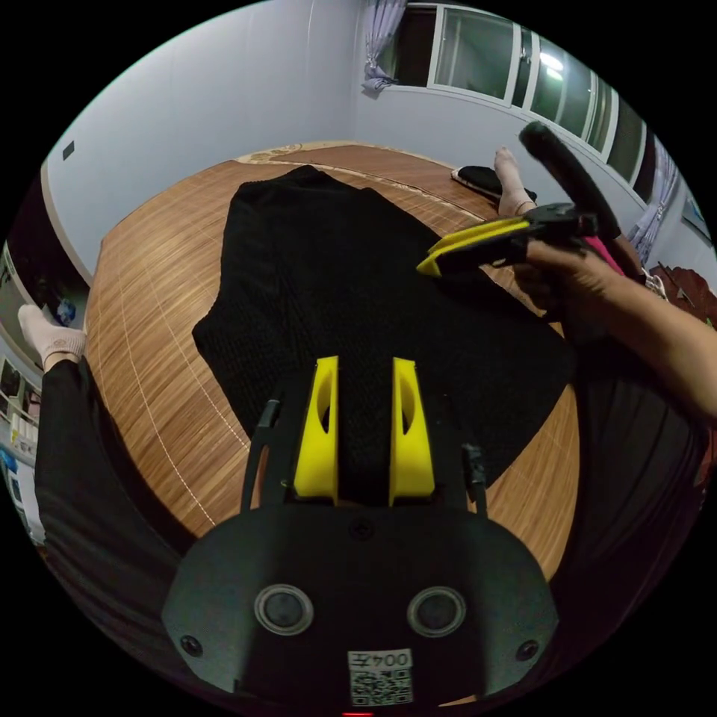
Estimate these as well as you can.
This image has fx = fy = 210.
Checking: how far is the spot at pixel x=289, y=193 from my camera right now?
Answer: 34.9 centimeters
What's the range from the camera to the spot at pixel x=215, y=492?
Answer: 14.8 centimeters
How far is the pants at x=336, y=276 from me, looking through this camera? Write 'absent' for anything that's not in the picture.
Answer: 24.8 centimeters
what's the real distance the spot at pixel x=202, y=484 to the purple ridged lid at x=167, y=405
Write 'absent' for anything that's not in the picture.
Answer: absent
